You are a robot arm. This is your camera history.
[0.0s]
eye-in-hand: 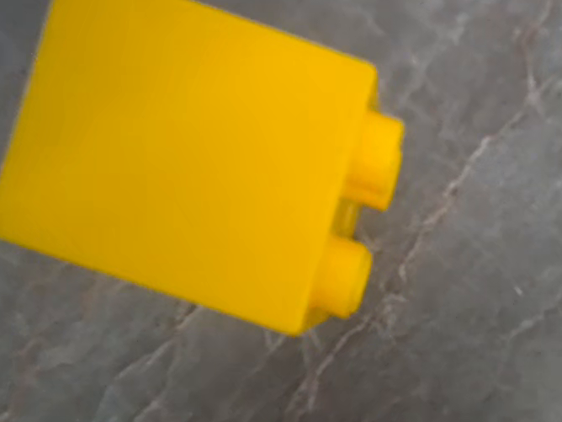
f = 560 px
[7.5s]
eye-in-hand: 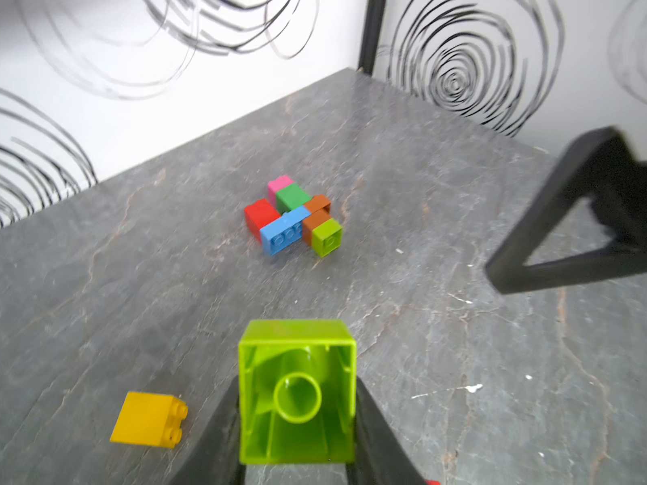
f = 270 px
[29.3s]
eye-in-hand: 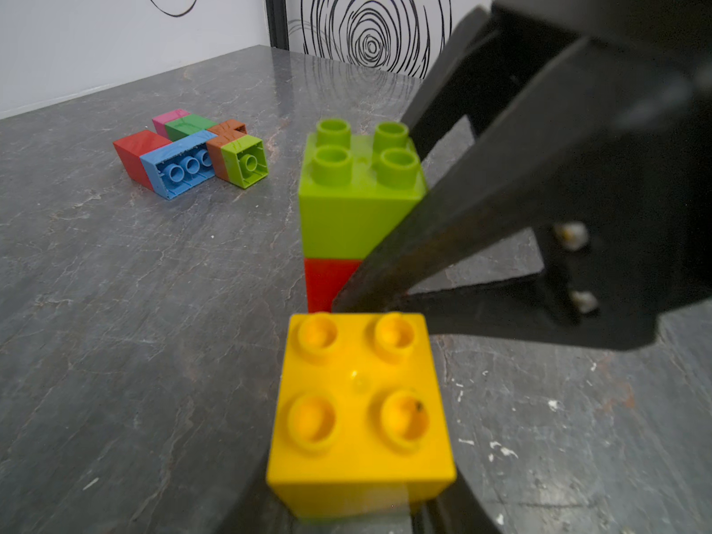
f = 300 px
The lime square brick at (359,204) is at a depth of 71 millimeters.
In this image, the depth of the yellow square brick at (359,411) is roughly 57 millimeters.
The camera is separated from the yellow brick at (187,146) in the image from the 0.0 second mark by 72 millimeters.
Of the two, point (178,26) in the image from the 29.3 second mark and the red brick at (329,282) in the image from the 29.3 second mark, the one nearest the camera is the red brick at (329,282) in the image from the 29.3 second mark.
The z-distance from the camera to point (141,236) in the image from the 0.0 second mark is 72 millimeters.
